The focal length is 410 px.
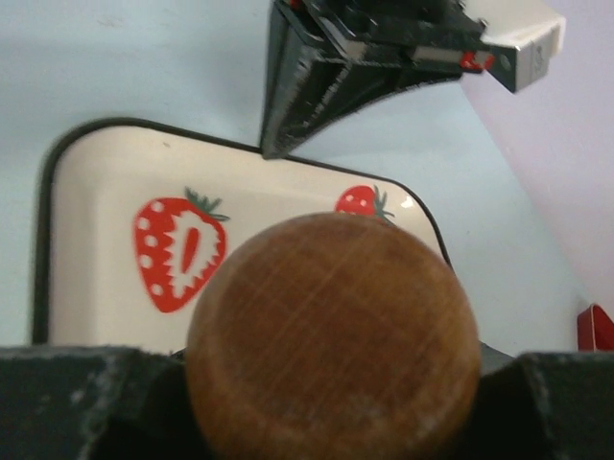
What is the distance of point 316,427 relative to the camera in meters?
0.056

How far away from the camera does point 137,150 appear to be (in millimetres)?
221

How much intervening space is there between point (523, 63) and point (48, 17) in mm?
256

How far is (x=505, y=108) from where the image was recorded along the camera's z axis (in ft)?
1.755

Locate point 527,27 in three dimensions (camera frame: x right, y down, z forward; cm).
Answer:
(11.6, -10.7, 20.6)

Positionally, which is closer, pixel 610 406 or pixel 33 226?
pixel 610 406

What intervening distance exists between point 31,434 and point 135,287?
156 millimetres

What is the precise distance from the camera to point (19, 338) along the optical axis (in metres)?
0.158

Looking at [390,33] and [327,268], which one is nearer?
[327,268]

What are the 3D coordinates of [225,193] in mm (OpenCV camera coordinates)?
(-46, -21, 241)

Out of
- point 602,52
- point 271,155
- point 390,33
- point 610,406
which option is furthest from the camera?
point 602,52

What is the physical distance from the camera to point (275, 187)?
26.6 cm

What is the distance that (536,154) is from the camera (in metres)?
0.523

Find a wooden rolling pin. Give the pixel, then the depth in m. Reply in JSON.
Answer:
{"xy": [333, 335], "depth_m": 0.063}

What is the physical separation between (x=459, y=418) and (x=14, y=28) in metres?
0.258

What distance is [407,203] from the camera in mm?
339

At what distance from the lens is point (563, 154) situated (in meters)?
0.501

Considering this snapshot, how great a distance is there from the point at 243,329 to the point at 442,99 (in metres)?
0.512
